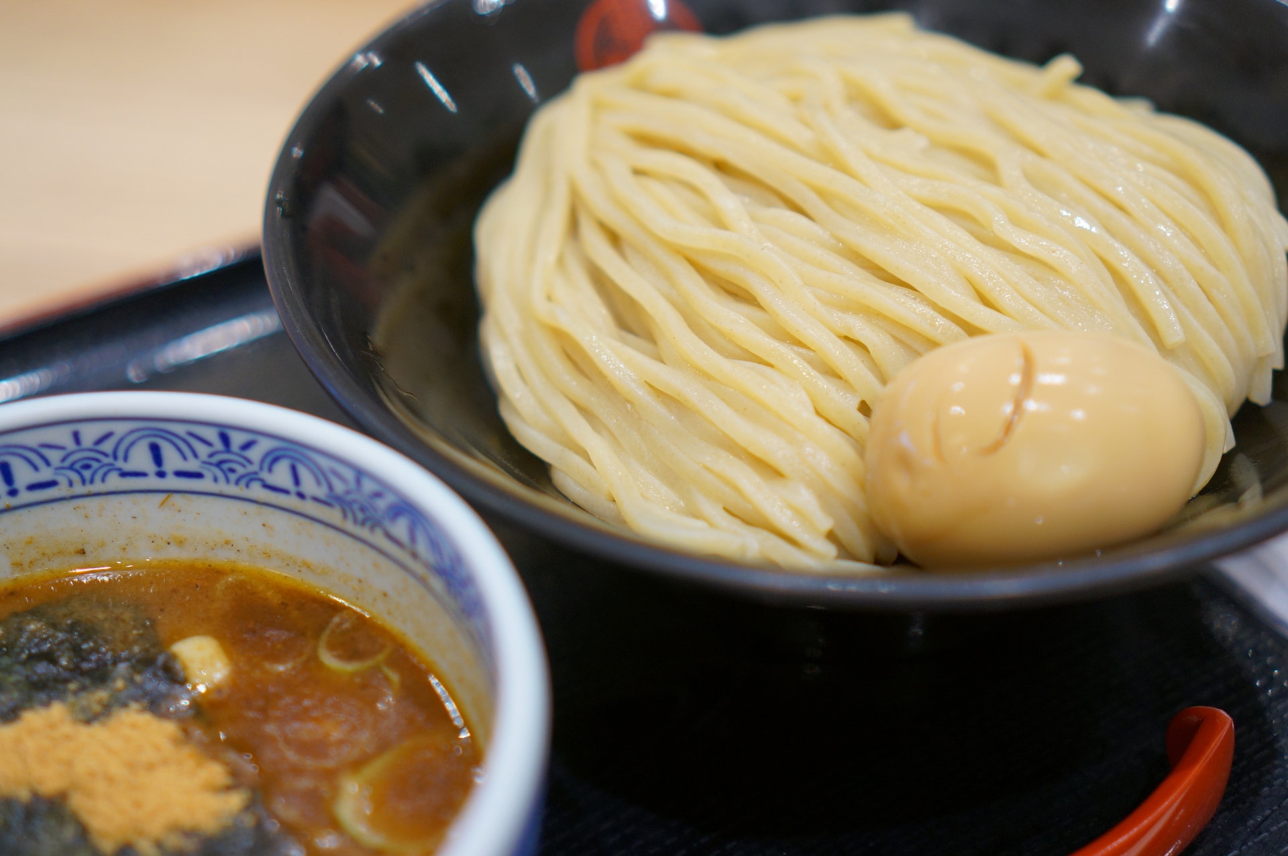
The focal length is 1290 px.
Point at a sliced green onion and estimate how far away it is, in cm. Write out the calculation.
Position in the image: (363, 808)
Edges: (369, 761), (382, 851)
Apparent size = sqrt((382 - 369)^2 + (851 - 761)^2) = 91 px
Physical size ≈ 1.2 cm
Distance = focal length * physical size / apparent size = 1290 * 1.2 / 91 = 17.0 cm
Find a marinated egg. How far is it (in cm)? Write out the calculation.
Position in the image: (1030, 447)
Edges: (869, 473), (1201, 421)
Apparent size = sqrt((1201 - 869)^2 + (473 - 421)^2) = 336 px
Physical size ≈ 5.5 cm
Distance = focal length * physical size / apparent size = 1290 * 5.5 / 336 = 21.1 cm
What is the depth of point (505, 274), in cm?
27.9
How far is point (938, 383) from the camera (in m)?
0.214
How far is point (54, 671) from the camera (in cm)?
18.7
